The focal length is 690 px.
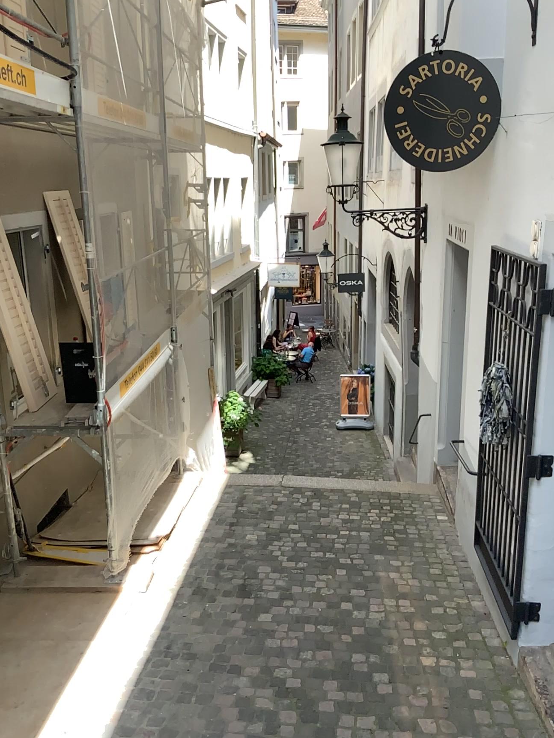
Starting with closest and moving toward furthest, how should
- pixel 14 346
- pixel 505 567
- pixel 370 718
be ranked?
1. pixel 370 718
2. pixel 505 567
3. pixel 14 346

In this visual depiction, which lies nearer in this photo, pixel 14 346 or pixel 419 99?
pixel 419 99

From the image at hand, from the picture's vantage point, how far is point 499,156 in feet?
13.5

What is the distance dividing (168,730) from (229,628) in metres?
1.01

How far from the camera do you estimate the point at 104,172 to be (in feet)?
15.0

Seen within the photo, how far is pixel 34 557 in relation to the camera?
5013mm

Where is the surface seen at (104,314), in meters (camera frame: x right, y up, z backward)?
(-1.19, 0.38, -4.75)

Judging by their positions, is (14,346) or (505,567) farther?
(14,346)

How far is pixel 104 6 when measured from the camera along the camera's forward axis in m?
4.45

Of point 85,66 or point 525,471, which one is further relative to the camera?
point 85,66

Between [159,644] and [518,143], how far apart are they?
354 cm

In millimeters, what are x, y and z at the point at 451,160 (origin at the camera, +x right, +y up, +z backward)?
(919, 1103, -3592)

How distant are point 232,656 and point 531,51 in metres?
3.60

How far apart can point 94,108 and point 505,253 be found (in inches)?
107

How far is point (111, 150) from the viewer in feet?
15.1

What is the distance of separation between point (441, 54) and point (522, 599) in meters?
2.97

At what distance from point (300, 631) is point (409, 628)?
2.22 ft

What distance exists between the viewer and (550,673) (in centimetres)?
356

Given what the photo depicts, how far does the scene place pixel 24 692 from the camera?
3.54m

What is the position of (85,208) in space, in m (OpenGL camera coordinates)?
(-1.27, 1.07, -4.58)

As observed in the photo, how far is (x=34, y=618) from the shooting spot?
4.33 m

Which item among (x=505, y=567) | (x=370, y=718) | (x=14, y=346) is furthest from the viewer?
(x=14, y=346)

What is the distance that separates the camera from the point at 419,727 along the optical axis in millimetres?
3299
